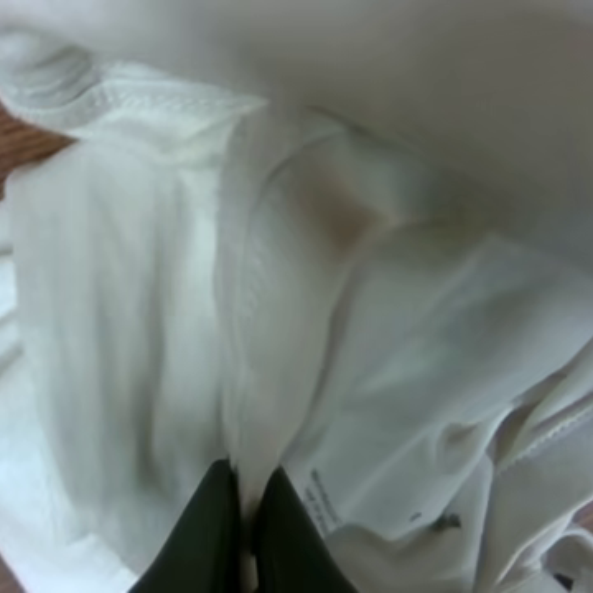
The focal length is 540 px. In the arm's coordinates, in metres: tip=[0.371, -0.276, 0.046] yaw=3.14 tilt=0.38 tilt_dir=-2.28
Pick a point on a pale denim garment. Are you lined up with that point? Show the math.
Pale denim garment: pixel (379, 262)
Where the gripper would land: (207, 408)
Gap right in the image ≈ 0.044 m
Gap up in the image ≈ 0.035 m
Image right, in the arm's axes = (cos(yaw), sin(yaw)) = (cos(3.14), sin(3.14)) = (-1.000, 0.002)
Image up, in the arm's axes = (-sin(yaw), cos(yaw)) = (-0.002, -1.000)
Move = gap right × image right + gap up × image up = 0.044 × (-1.000, 0.002) + 0.035 × (-0.002, -1.000) = (-0.044, -0.035) m
New position = tip + move = (0.371, -0.276) + (-0.044, -0.035) = (0.327, -0.311) m
Distance to move = √((-0.044)² + (-0.035)²) = 0.056 m
Lined up (within 0.02 m)? 0.056 ≥ 0.02, so no
